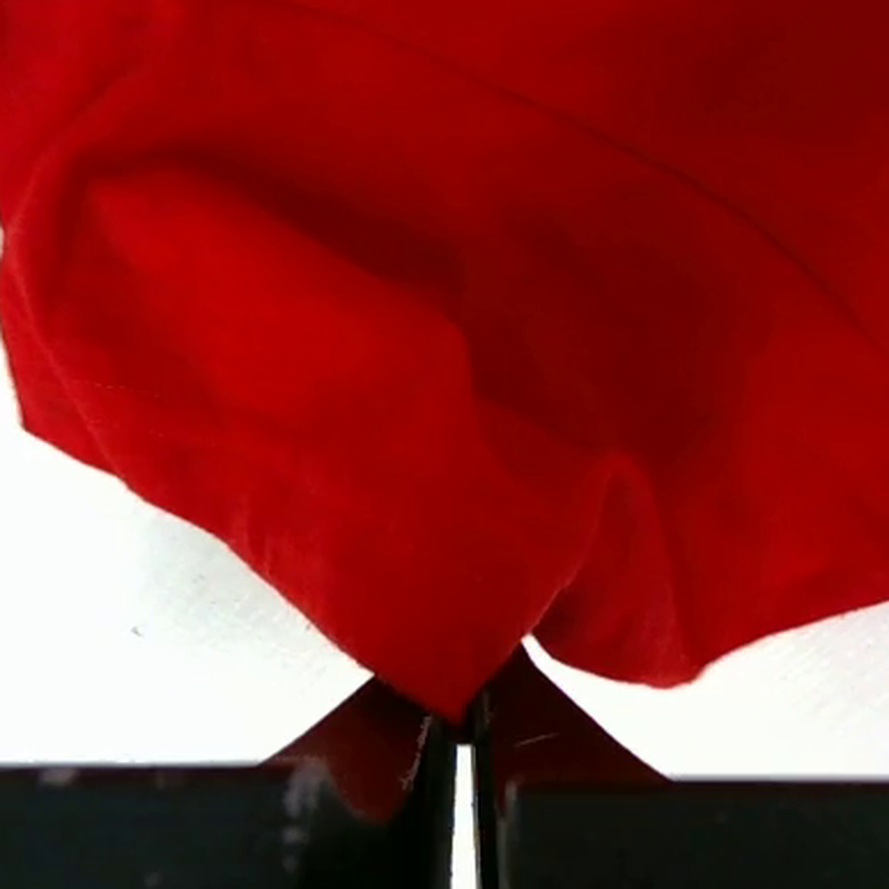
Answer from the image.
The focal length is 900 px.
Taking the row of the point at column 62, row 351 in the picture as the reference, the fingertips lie below it.
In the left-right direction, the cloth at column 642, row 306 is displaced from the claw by 1.2 inches to the right.
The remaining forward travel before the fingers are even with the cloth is 1.9 inches.
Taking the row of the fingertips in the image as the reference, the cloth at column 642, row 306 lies above it.
